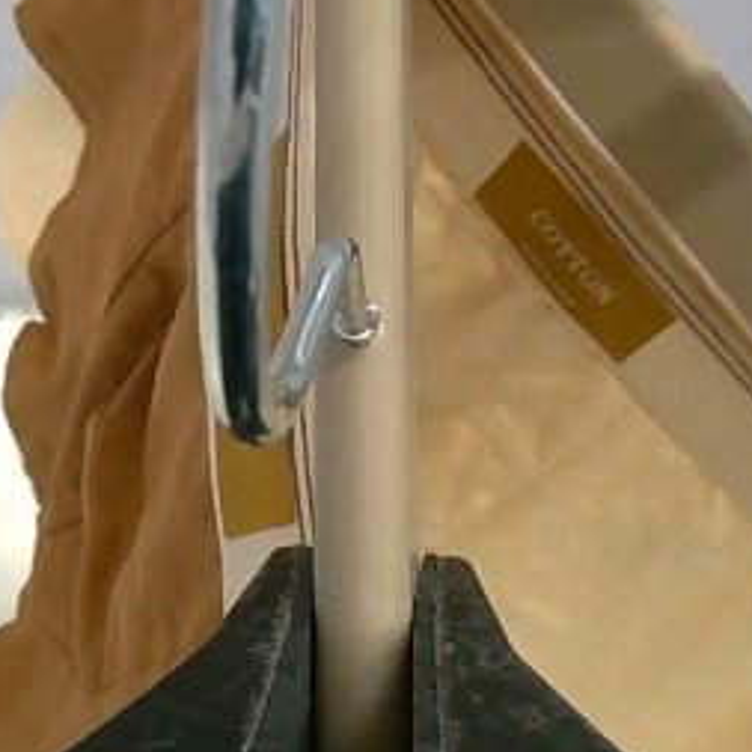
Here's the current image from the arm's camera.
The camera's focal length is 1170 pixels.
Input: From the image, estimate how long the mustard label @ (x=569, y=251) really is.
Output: 0.053 m
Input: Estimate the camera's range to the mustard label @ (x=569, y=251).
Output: 0.270 m
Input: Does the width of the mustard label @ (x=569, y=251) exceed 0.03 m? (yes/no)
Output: no
